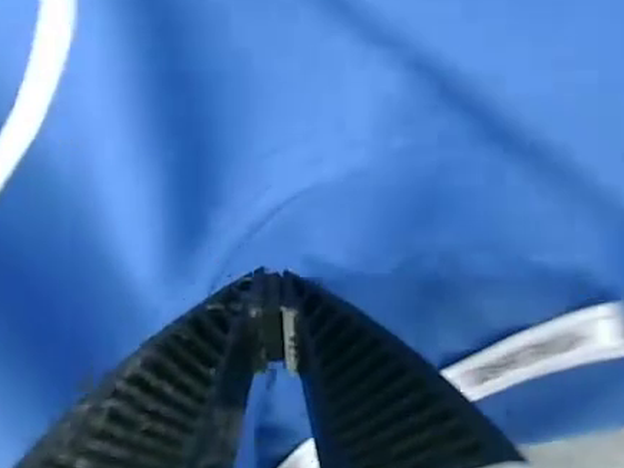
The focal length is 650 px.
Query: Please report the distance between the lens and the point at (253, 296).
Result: 0.123 m
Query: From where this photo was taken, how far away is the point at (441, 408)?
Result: 0.094 m
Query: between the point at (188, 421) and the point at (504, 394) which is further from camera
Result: the point at (504, 394)
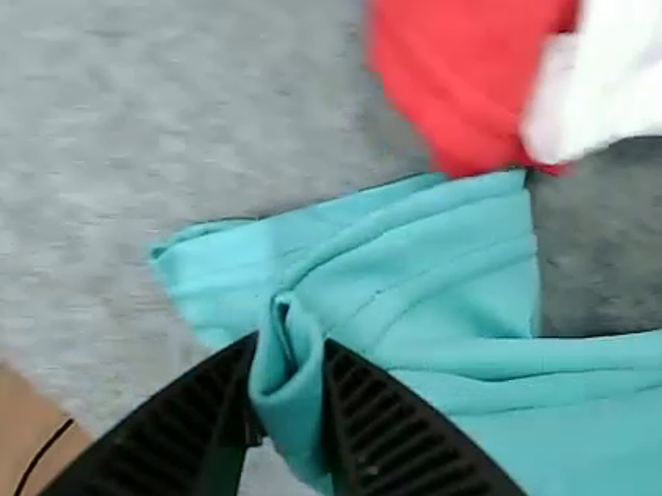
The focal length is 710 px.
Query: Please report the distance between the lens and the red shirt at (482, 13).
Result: 0.173 m
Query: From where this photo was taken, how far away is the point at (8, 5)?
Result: 0.194 m
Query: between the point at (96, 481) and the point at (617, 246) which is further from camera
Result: the point at (617, 246)
